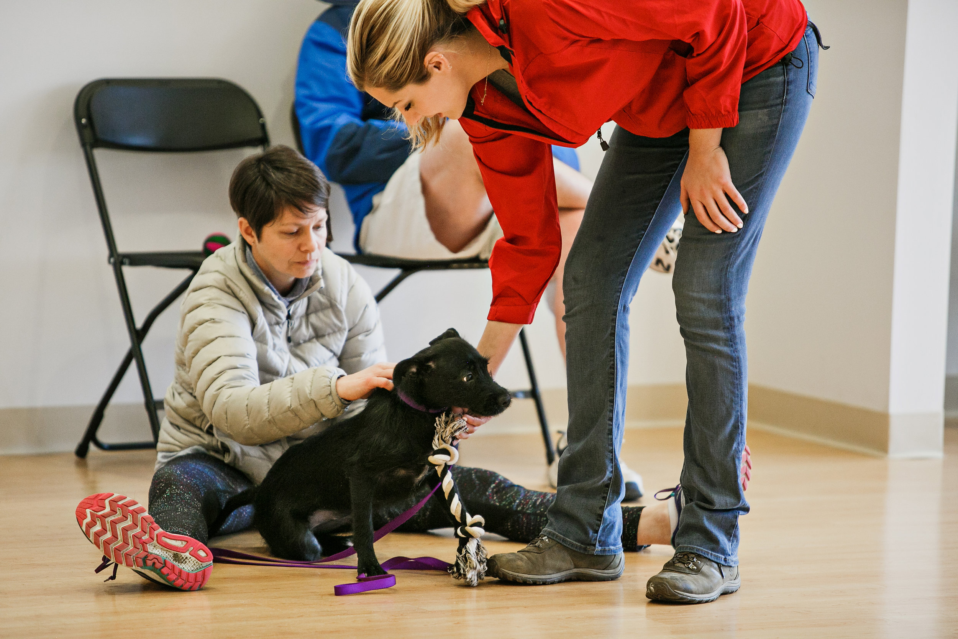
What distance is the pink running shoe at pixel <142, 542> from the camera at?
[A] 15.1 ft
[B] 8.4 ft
B
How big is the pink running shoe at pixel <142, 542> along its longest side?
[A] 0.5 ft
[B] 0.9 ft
B
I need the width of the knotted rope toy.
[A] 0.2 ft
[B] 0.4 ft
A
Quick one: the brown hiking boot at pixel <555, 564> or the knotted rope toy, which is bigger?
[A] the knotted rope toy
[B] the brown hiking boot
A
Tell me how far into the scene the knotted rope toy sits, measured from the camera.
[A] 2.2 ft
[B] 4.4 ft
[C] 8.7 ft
C
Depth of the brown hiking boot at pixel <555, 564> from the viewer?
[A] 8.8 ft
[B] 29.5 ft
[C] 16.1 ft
A
